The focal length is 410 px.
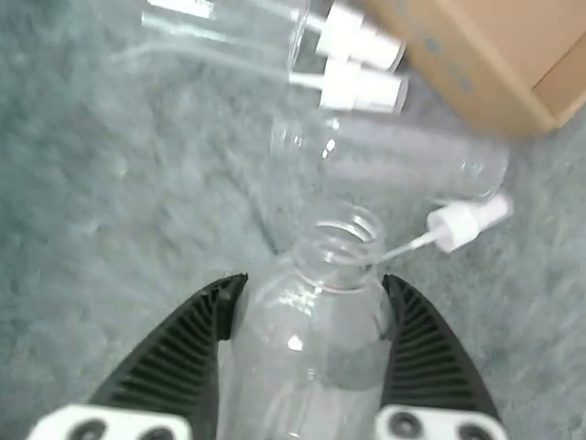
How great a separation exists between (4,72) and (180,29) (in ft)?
0.295

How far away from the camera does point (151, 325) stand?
0.215 meters

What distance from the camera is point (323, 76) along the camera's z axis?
22.2 centimetres

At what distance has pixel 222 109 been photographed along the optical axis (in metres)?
0.217

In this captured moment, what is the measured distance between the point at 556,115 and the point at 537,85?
0.191 ft

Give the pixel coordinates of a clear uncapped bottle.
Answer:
(315,329)

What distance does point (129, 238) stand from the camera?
212mm

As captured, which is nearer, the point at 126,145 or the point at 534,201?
the point at 126,145

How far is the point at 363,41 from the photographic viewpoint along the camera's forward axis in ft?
0.691

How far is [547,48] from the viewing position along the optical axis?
24.0 centimetres

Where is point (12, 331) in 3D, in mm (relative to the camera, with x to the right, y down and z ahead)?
(-145, 55, 206)

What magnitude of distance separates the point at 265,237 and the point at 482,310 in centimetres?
13.1

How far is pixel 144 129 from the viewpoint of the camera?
0.212 metres

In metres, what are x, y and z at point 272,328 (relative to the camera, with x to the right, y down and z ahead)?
(-0.008, 0.030, 0.115)

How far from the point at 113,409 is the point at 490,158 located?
0.745 ft

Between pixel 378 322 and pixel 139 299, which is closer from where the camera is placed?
pixel 378 322

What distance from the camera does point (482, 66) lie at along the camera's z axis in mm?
187

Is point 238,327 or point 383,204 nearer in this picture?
point 238,327
